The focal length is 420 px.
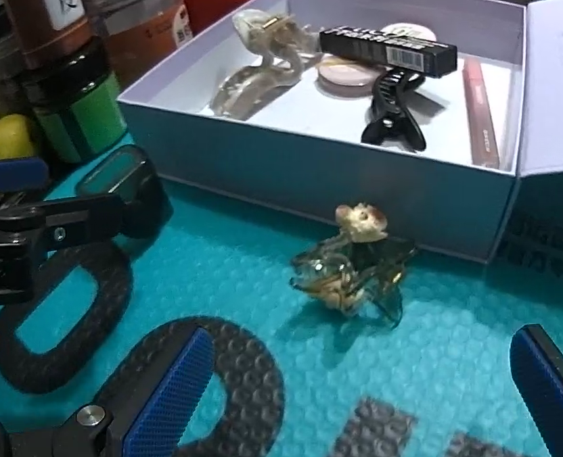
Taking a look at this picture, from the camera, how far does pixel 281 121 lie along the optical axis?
281 millimetres

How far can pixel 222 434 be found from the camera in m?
0.15

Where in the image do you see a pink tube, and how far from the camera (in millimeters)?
[483,115], 235 millimeters

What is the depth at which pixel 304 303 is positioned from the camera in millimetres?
189

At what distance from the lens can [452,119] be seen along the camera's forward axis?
0.839ft

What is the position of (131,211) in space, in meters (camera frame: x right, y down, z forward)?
(-0.080, -0.008, 0.210)

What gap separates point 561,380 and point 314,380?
0.347ft

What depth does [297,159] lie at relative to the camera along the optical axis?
192 mm

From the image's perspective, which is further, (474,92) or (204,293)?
(474,92)

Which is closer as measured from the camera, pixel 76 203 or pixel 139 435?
pixel 139 435

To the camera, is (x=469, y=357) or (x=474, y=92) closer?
(x=469, y=357)

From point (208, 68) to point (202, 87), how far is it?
15 mm

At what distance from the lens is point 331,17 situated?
35.1cm

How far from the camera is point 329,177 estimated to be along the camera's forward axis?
7.51 inches

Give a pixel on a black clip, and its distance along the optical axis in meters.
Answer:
[392, 111], 0.236 meters

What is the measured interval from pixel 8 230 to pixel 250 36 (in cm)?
22.7

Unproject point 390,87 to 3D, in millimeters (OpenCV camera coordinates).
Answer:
(69, -93, 256)

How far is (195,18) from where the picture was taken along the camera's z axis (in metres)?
0.33

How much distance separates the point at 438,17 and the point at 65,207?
31.5cm
